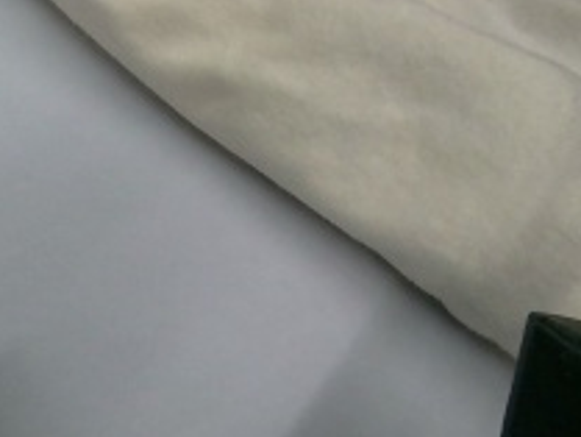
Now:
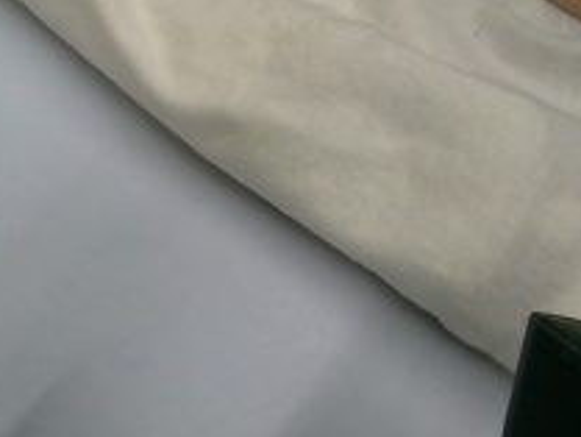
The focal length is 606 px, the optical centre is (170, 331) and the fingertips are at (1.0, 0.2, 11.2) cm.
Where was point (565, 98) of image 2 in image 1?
out of view
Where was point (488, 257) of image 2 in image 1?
[501, 241]
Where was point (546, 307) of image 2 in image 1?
[554, 302]
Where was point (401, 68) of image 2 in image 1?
[416, 24]
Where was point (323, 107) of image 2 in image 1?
[327, 68]
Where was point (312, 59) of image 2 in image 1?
[316, 11]
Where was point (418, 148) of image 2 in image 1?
[430, 118]
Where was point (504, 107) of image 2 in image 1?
[527, 74]
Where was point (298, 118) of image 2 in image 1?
[299, 81]
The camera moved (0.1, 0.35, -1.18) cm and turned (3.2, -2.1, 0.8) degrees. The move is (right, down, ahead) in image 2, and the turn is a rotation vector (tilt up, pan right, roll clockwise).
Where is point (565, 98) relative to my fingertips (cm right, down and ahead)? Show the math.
Same point in image 1: out of view, so can't triangulate
Estimated depth ≈ 14.1 cm
Right of the camera = (x - centre x) * depth / focal length = (565 - 170) * 14.1 / 606 = 9.2 cm
Down from the camera = (y - centre y) * depth / focal length = (98 - 331) * 14.1 / 606 = -5.4 cm
Offset = (right, down, depth) - fingertips = (9.2, -5.4, 14.1) - (1.0, 0.2, 11.2) = (8.2, -5.6, 2.9) cm
Between the fingers? no
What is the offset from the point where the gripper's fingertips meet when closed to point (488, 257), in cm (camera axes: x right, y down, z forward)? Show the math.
Same point in image 1: (501, 241)
Lens distortion: small
Corrected for the turn = (501, 241) rotated by (-3.2, 2.1, -0.8) degrees = (527, 269)
Shift in x = 527 - 488 = 39 px
Pixels from centre = 527 - 170 = 357 px
Depth = (focal length * move right - pixels from centre * move ahead) / shift = (606 * 0.1 - 357 * (-1.18)) / 39 = (60.6 - (-421.26)) / 39 = 481.86 / 39 = 12.4 cm
Right of the camera = (x - centre x) * depth / focal length = (488 - 170) * 12.4 / 606 = 6.5 cm
Down from the camera = (y - centre y) * depth / focal length = (257 - 331) * 12.4 / 606 = -1.5 cm
Offset = (right, down, depth) - fingertips = (6.5, -1.5, 12.4) - (1.0, 0.2, 11.2) = (5.5, -1.7, 1.2) cm
Between the fingers? no
